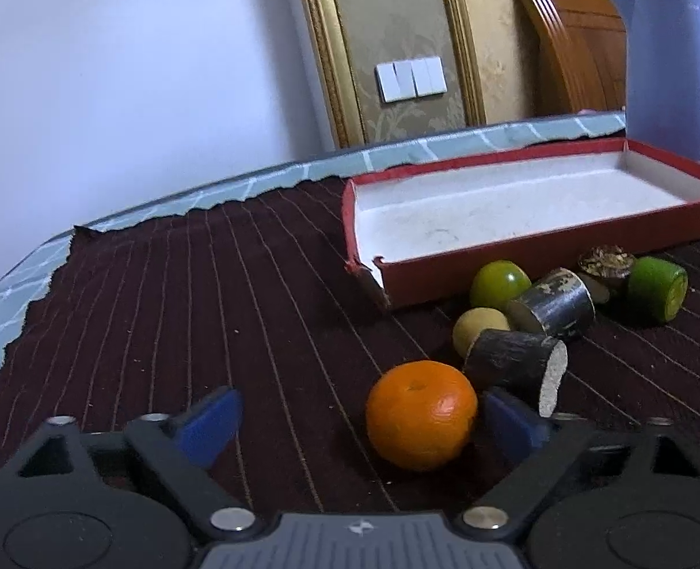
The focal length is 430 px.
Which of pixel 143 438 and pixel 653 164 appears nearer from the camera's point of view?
pixel 143 438

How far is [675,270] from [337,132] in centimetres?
83.0

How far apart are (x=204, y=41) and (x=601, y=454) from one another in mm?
1032

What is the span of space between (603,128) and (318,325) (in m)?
0.605

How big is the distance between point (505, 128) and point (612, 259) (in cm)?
49.2

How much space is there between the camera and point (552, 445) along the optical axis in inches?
3.11

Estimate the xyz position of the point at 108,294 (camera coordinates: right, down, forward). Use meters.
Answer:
(-0.236, 0.009, 0.375)

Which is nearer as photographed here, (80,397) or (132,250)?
(80,397)

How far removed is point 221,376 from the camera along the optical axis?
22.9 centimetres

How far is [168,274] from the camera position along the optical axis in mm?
385

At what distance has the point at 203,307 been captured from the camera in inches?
12.19

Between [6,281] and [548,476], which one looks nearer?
[548,476]

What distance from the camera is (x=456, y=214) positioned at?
14.19 inches

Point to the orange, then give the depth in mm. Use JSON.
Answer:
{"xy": [422, 414], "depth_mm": 143}

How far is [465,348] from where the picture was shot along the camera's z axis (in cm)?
19.1

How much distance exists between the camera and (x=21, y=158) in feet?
2.518

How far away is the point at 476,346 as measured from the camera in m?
0.167

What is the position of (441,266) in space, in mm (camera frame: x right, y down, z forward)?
(49, -10, 232)

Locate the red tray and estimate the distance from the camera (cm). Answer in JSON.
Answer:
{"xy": [565, 257], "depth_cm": 23.6}
